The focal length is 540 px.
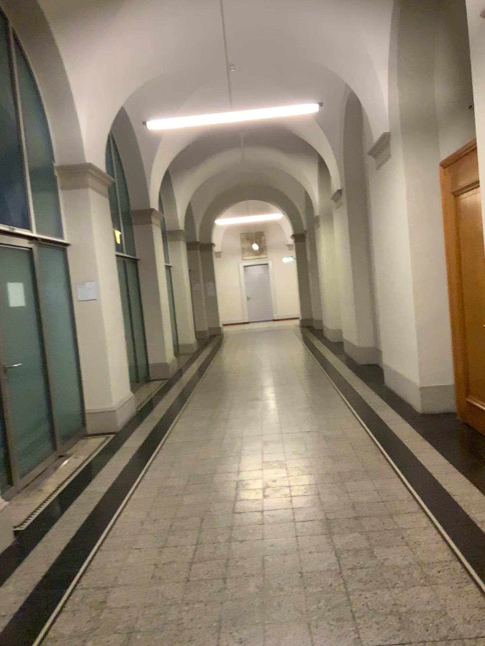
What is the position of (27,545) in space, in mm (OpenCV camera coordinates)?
(-1351, 1451, 3410)

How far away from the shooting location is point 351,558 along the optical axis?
2885 millimetres

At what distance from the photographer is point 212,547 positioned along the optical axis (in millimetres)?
3145

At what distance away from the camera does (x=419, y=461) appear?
4199 mm

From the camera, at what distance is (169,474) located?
4.43m

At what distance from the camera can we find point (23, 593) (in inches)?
113

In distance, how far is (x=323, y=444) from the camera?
4.85 meters

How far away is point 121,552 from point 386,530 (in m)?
1.57

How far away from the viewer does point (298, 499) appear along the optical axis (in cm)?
371

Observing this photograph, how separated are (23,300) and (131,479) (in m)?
1.89

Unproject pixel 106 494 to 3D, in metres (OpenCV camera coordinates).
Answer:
(-1.04, 1.37, 4.14)

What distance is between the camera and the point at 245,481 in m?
4.12

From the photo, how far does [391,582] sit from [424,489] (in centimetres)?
118

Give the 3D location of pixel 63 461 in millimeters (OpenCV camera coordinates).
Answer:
(-1617, 1324, 4891)

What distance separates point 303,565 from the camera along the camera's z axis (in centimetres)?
286

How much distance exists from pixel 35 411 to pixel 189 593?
2759 mm
